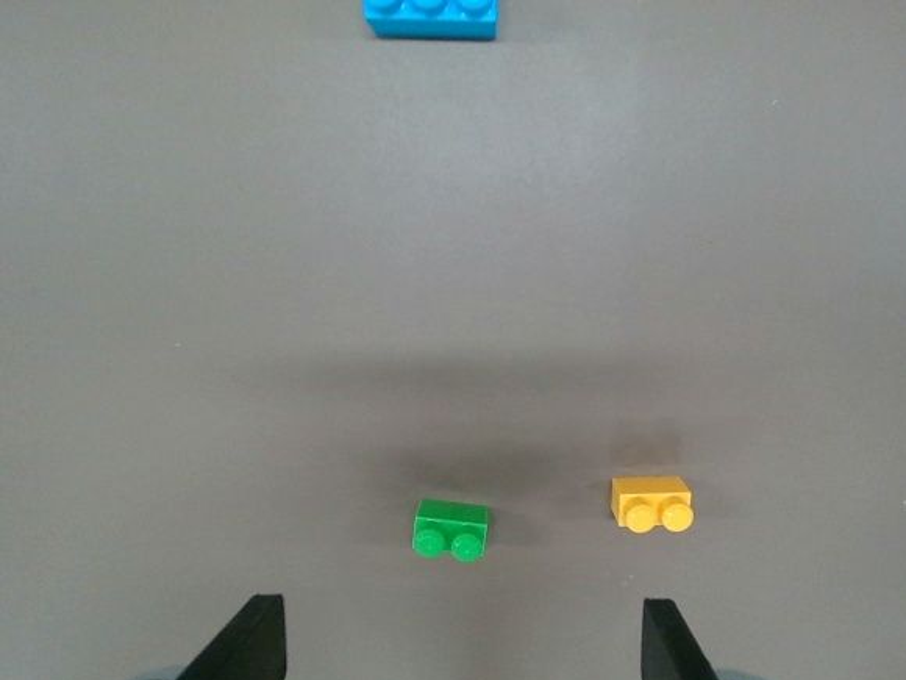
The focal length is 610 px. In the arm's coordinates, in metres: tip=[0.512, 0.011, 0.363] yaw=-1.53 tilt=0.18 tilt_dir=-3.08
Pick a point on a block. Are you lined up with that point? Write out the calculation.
Block: at (644, 501)
Where the gripper would land: (490, 338)
Gap right in the picture ≈ 0.130 m
Gap up in the picture ≈ -0.135 m
Picture right, in the arm's axes = (cos(yaw), sin(yaw)) = (cos(-1.53), sin(-1.53)) = (0.041, -0.999)
Picture up, in the arm's axes = (-sin(yaw), cos(yaw)) = (0.999, 0.041)
Move = gap right · picture right + gap up · picture up = 0.130 · (0.041, -0.999) + (-0.135) · (0.999, 0.041) = (-0.130, -0.135) m
Target = tip + move = (0.512, 0.011) + (-0.130, -0.135) = (0.382, -0.124) m
Distance to move = √((-0.130)² + (-0.135)²) = 0.187 m
Lined up (within 0.02 m)? 0.187 ≥ 0.02, so no
